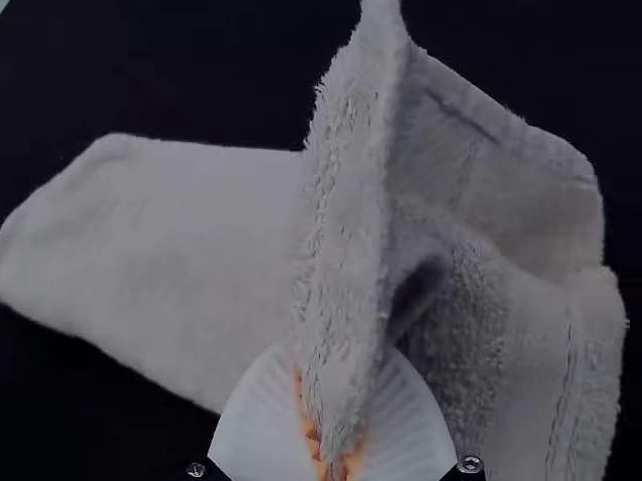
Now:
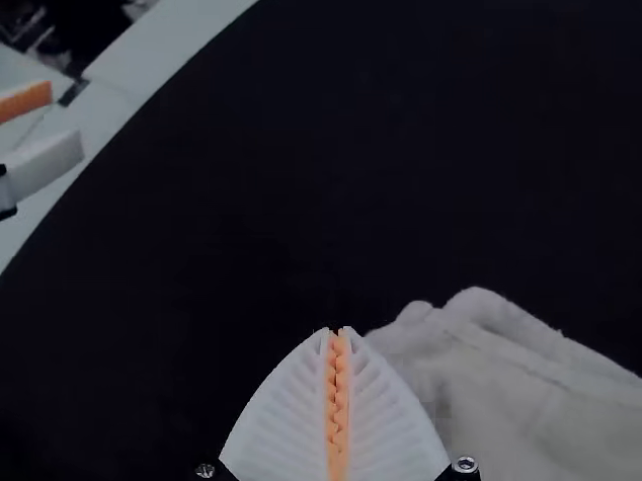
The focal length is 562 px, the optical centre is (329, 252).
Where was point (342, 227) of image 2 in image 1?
[45, 136]
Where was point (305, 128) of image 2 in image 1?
[30, 83]
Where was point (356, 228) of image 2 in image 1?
[52, 132]
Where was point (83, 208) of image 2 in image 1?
out of view
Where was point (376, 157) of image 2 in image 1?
[66, 81]
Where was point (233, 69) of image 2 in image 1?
out of view
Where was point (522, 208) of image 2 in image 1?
[147, 71]
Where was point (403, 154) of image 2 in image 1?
[81, 71]
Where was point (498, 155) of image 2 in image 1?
[138, 43]
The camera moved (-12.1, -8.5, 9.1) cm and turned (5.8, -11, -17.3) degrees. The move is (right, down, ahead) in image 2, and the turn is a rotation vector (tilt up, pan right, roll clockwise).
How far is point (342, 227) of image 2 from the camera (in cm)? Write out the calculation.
Match in image 1: (45, 136)
Lens distortion: too large to triangulate
Depth by eye ≈ 31.7 cm
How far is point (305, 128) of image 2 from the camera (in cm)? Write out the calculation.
Match in image 1: (30, 83)
Lens distortion: too large to triangulate
Depth by eye ≈ 38.4 cm
